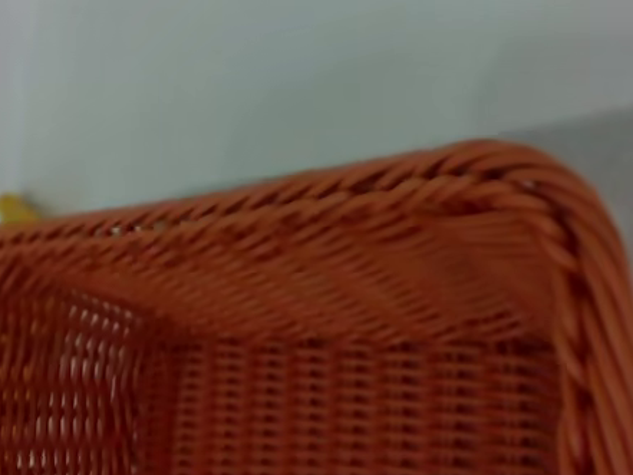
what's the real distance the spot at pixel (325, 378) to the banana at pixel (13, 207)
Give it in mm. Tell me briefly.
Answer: approx 225 mm
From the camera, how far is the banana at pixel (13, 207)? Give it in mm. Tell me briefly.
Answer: I'd say 466 mm.
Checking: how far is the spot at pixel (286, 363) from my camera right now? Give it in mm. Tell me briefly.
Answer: Roughly 341 mm.
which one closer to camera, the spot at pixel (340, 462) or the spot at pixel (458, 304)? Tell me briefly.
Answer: The closer one is the spot at pixel (458, 304).
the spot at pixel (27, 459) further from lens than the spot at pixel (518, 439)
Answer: yep
